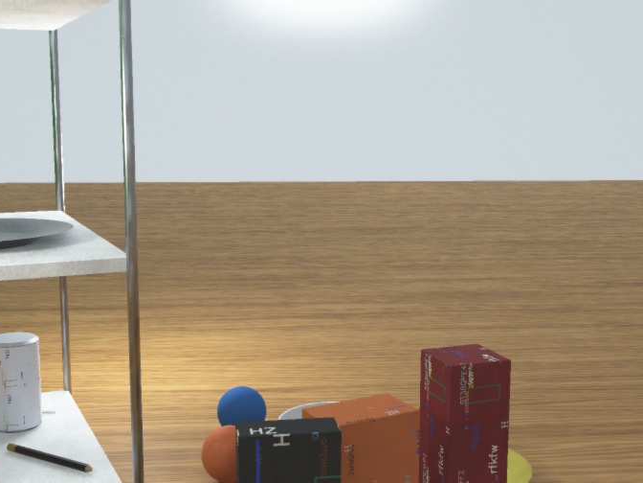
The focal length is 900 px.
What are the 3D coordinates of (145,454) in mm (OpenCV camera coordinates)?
(-225, 273, 1151)

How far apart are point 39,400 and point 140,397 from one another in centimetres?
33.7

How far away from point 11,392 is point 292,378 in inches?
18.50

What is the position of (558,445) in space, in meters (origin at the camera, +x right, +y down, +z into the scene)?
(0.313, 0.269, 1.187)

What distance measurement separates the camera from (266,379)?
58.03 inches

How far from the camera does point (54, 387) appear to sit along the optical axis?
142.6 centimetres

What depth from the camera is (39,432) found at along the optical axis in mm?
1189

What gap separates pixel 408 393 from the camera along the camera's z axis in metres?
1.401

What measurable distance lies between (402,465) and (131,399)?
0.293 metres

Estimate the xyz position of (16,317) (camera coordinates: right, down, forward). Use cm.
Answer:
(-64.5, 16.1, 190.0)

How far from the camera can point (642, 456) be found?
1148 mm

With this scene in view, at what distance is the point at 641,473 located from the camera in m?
1.094

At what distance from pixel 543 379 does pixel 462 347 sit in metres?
0.610

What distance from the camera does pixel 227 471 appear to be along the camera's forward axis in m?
1.035

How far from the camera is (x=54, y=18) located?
112.2cm

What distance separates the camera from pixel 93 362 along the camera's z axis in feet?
5.138

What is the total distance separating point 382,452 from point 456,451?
9.0 cm

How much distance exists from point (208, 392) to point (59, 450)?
0.317 meters
